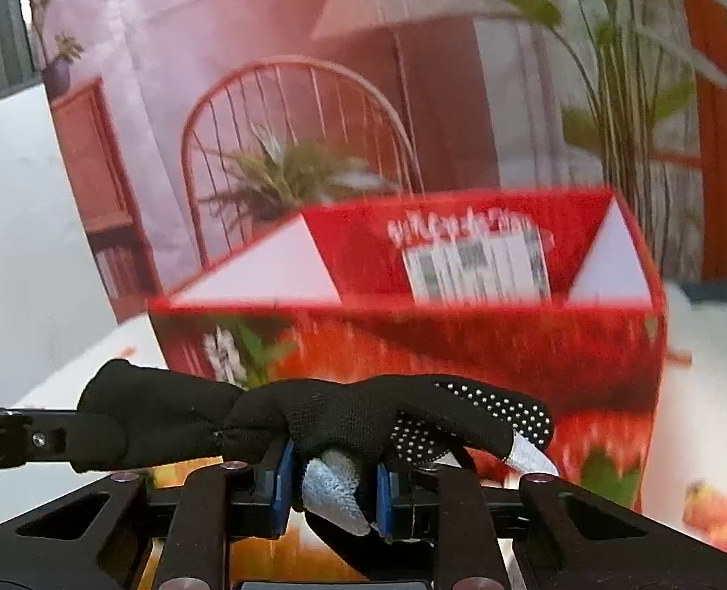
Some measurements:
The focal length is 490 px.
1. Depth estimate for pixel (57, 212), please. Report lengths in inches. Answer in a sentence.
The range from the camera to pixel (57, 212) is 41.1 in.
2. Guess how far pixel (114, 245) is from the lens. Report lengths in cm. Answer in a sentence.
In this image, the depth of pixel (114, 245) is roughly 93.3 cm.
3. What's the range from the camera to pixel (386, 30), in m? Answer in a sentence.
From the viewpoint of this photo, pixel (386, 30) is 0.596 m away.
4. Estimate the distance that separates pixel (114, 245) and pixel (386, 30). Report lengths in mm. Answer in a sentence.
The direct distance between pixel (114, 245) and pixel (386, 30) works out to 684 mm.
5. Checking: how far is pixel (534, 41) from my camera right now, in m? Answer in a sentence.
Pixel (534, 41) appears at a camera distance of 0.539 m.
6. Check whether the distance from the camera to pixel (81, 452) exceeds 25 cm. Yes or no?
No
